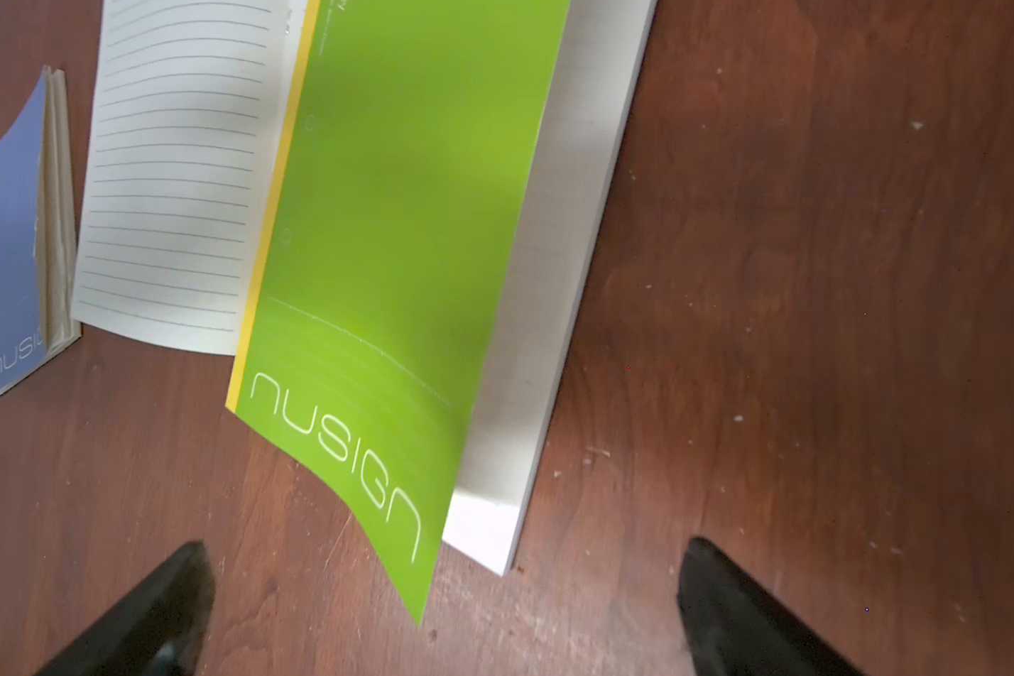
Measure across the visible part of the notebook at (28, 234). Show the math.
Actual size ≈ 21.4 cm
Opposite edges: (27, 100), (31, 372)
Apparent size = √((31 - 27)² + (372 - 100)²) = 272 px
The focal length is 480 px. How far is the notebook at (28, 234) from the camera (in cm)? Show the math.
Depth = focal length · actual size / apparent size = 480 · 21.4 / 272 = 37.8 cm
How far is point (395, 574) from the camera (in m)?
0.157
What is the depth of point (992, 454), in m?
0.107
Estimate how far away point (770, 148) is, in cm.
13.3
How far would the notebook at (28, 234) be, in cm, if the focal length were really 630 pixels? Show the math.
Depth = focal length · actual size / apparent size = 630 · 21.4 / 272 = 49.6 cm
